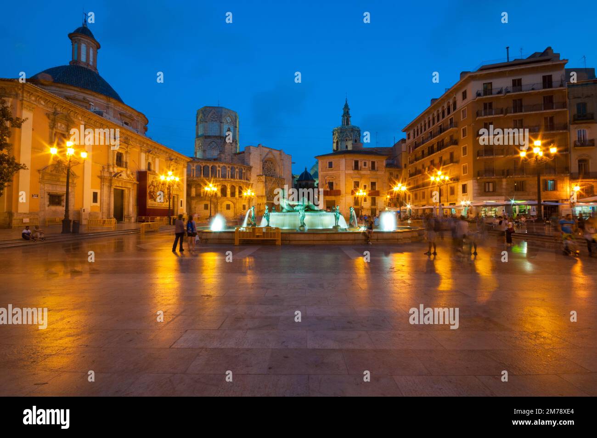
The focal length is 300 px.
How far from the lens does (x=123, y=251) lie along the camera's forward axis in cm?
1232

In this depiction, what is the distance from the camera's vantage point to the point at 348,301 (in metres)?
5.10

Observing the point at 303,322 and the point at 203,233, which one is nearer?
the point at 303,322

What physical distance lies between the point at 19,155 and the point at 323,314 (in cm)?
2787

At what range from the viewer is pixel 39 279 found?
6.84 m

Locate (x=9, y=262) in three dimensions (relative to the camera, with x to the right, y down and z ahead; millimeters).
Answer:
(-9170, 1369, 9359)

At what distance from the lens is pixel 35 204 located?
22.8 meters

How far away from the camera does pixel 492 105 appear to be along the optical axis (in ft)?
114

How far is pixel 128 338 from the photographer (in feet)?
11.8

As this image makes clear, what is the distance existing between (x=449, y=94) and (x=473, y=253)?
3532 cm

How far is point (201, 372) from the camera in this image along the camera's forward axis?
108 inches

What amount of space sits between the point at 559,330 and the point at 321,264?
5.76 metres

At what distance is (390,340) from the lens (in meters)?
3.52

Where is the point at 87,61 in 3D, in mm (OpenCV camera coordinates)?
(-29393, -21924, 41188)

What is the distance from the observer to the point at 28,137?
73.6 feet

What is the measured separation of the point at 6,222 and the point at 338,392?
28055 mm

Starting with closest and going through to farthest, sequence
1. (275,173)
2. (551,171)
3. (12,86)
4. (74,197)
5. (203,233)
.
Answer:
1. (203,233)
2. (12,86)
3. (74,197)
4. (551,171)
5. (275,173)

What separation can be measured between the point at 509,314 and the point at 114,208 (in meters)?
37.7

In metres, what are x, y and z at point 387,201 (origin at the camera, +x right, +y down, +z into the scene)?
(16.97, -3.24, 56.34)

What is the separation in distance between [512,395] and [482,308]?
2.61 m
